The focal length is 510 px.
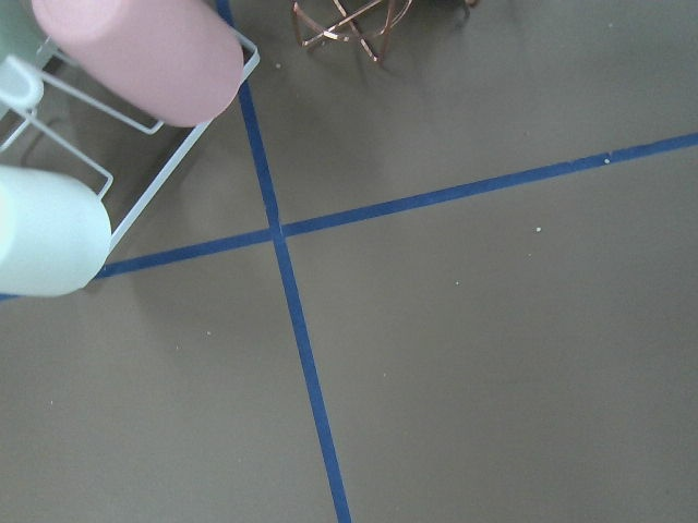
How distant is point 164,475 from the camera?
0.375 meters

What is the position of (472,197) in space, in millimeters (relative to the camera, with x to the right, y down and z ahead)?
(95, -51, 390)

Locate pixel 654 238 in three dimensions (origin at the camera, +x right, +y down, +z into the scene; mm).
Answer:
(239, -21, 396)

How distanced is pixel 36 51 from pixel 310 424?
13.14 inches

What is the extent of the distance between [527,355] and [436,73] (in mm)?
228

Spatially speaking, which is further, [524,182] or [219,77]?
[524,182]

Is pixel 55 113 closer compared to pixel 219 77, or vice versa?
pixel 219 77

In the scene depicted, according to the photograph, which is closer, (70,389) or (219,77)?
(219,77)

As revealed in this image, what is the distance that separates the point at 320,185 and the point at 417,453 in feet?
0.709

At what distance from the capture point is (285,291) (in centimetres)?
38.2

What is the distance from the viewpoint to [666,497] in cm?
39.1

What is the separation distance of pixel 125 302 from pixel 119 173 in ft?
0.315

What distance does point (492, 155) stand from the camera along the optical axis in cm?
39.2

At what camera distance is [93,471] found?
14.67 inches

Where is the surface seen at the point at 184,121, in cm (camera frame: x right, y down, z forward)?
(-10.2, -8.9, 31.5)

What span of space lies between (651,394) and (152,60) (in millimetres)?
416

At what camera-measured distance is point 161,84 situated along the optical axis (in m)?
0.276

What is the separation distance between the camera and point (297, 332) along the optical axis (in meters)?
0.382

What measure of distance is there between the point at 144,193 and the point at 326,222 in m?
0.135

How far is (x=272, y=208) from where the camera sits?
0.383m

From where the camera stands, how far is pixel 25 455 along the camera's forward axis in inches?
14.59
